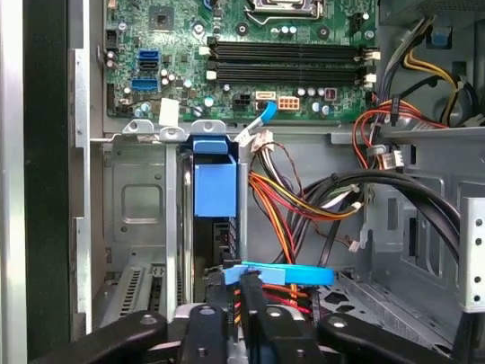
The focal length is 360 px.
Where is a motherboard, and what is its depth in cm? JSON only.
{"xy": [227, 22], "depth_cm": 32.0}
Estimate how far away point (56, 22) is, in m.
0.155
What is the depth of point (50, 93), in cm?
15.6
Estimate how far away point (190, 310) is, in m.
0.114
